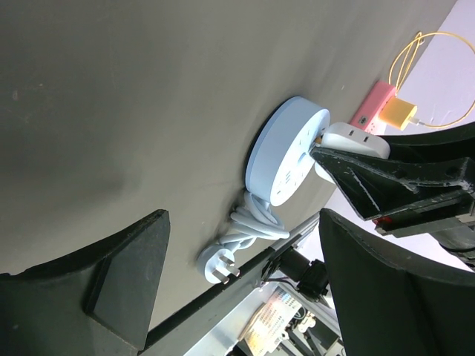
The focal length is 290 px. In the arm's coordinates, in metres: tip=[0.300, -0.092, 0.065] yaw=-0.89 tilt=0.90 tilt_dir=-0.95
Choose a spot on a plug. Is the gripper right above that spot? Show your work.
Plug: pixel (358, 139)
Going straight down, the gripper lands at: (172, 166)
Offset right in the picture ≈ 0.133 m
Offset up in the picture ≈ -0.041 m, after correcting for the viewing angle (in raw pixels, the point is above the landing spot)
Picture right, in the arm's axes = (cos(yaw), sin(yaw)) = (cos(-0.89), sin(-0.89)) = (0.629, -0.777)
Picture up, in the arm's axes = (-sin(yaw), cos(yaw)) = (0.777, 0.629)
Move = offset right × picture right + offset up × picture up = 0.133 × (0.629, -0.777) + (-0.041) × (0.777, 0.629) = (0.052, -0.129) m
Target = tip + move = (0.300, -0.092) + (0.052, -0.129) = (0.352, -0.221) m
Distance to move = √(0.052² + (-0.129)²) = 0.139 m
Lined up (within 0.02 m)? 0.139 ≥ 0.02, so no
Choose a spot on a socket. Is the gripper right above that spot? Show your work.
Socket: pixel (286, 151)
Going straight down, the gripper lands at: (172, 166)
Offset right in the picture ≈ 0.079 m
Offset up in the picture ≈ -0.034 m, after correcting for the viewing angle (in raw pixels, the point is above the landing spot)
Picture right, in the arm's axes = (cos(yaw), sin(yaw)) = (cos(-0.89), sin(-0.89)) = (0.629, -0.777)
Picture up, in the arm's axes = (-sin(yaw), cos(yaw)) = (0.777, 0.629)
Move = offset right × picture right + offset up × picture up = 0.079 × (0.629, -0.777) + (-0.034) × (0.777, 0.629) = (0.023, -0.083) m
Target = tip + move = (0.300, -0.092) + (0.023, -0.083) = (0.323, -0.175) m
Distance to move = √(0.023² + (-0.083)²) = 0.086 m
Lined up (within 0.02 m)? 0.086 ≥ 0.02, so no
